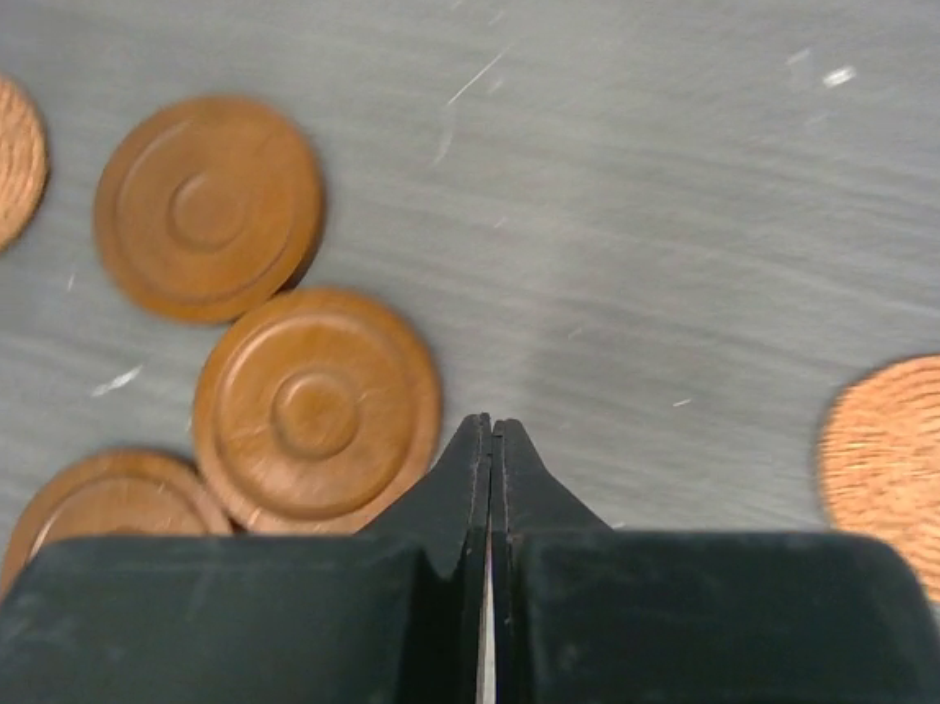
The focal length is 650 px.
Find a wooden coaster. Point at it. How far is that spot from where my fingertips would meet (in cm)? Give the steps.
Where the fingertips would meet: at (491, 431), depth ≈ 14.9 cm
Wooden coaster: at (318, 392), depth ≈ 27.9 cm
Forward = object depth - fingertip depth = 27.9 - 14.9 = 13.0 cm
Right of the fingertips ≈ -7.7 cm
Down from the fingertips ≈ -0.2 cm
Straight-line distance = √(forward² + right² + down²) = √(13.0² + (-7.7)² + (-0.2)²) = 15.1 cm
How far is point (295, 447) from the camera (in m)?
0.276
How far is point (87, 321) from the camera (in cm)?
30.1
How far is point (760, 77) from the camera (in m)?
0.285
